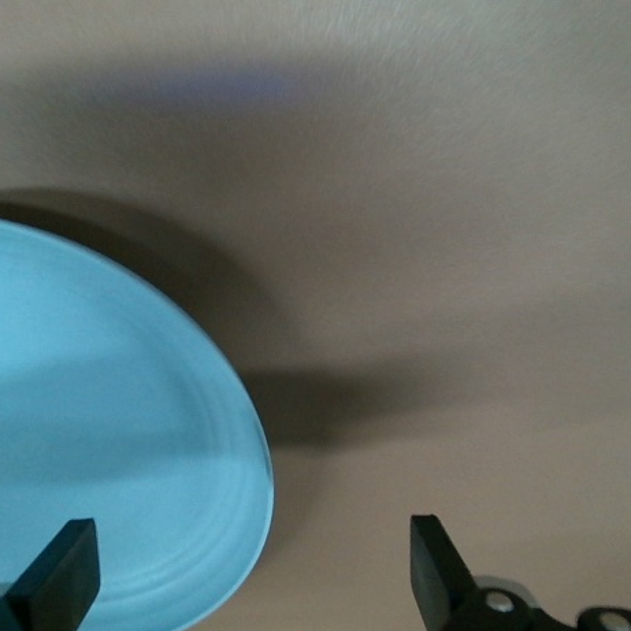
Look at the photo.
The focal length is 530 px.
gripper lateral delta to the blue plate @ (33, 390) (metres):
left: 0.087
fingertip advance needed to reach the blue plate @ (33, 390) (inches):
1.7
